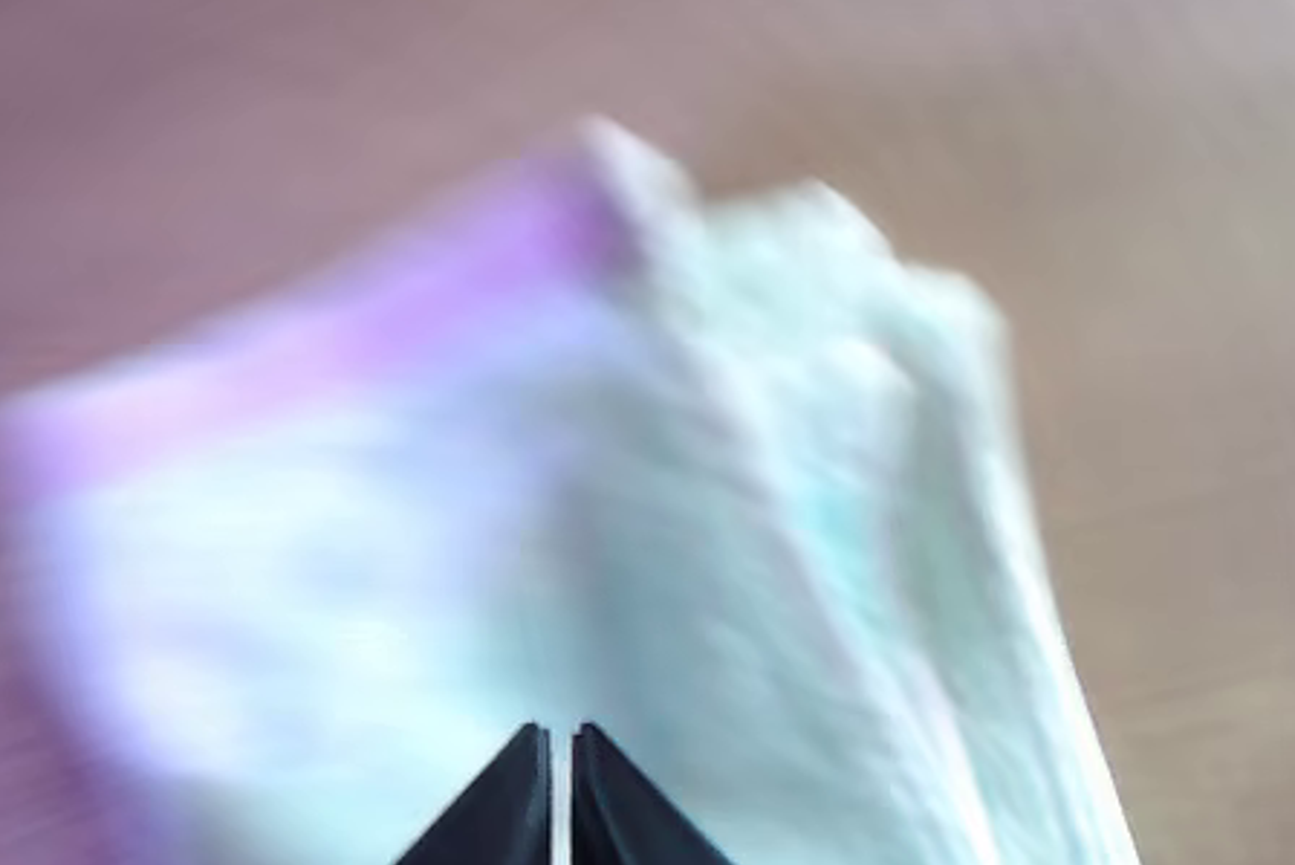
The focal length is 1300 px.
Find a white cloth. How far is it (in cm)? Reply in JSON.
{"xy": [394, 513], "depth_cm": 19.2}
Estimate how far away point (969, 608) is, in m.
0.172
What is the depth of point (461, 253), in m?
0.197
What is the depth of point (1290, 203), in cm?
18.0
